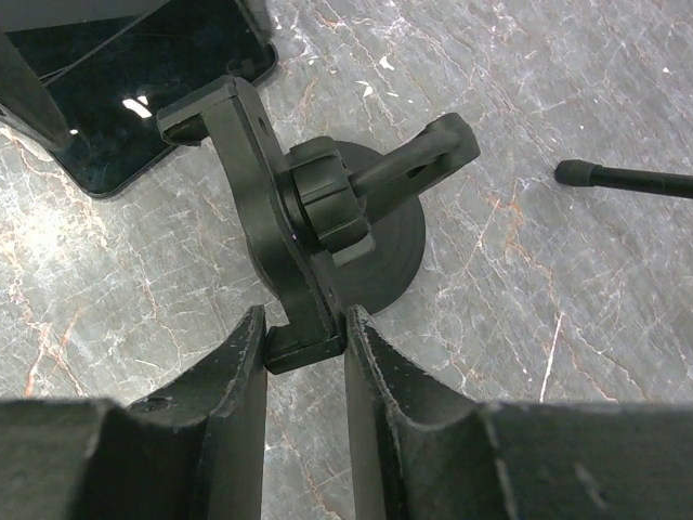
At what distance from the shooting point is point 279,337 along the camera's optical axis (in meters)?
0.127

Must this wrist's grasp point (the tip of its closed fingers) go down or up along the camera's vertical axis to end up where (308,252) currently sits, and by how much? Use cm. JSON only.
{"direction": "up", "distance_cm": 1.9}

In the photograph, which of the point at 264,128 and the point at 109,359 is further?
the point at 109,359

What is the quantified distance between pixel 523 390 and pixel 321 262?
9.52 inches

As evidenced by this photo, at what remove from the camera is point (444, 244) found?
317 mm

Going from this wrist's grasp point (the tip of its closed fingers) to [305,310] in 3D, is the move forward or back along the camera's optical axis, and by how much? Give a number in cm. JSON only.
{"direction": "back", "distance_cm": 2.8}

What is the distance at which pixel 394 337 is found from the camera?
29.9 centimetres

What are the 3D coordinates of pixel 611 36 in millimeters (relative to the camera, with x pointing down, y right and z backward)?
(-174, 205, -377)

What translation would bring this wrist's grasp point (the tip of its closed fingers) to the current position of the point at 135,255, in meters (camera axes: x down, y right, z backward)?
(-0.020, -0.111, -0.116)

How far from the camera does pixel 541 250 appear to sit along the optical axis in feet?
1.099

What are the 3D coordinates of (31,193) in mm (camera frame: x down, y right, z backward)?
(-38, -180, -254)

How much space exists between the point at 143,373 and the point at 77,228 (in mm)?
92

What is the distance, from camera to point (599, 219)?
1.152 ft

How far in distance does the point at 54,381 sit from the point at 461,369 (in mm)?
243

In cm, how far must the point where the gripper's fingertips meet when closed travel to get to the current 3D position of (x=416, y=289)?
16.8

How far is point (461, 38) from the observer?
0.342 m

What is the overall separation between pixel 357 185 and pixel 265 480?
21.2 centimetres

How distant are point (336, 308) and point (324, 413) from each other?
6.74 inches

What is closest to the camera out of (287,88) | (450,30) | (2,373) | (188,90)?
(2,373)

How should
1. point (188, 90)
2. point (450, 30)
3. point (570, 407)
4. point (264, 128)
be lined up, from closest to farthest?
1. point (570, 407)
2. point (264, 128)
3. point (188, 90)
4. point (450, 30)

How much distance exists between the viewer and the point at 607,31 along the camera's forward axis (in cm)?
37.6

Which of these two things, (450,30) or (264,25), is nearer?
(264,25)

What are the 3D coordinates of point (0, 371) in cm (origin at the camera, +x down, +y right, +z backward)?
(6.0, -18.8, -23.9)

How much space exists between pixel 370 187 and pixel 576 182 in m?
0.258

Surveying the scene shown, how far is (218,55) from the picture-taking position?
0.282 meters

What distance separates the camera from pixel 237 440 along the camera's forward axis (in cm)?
7.3
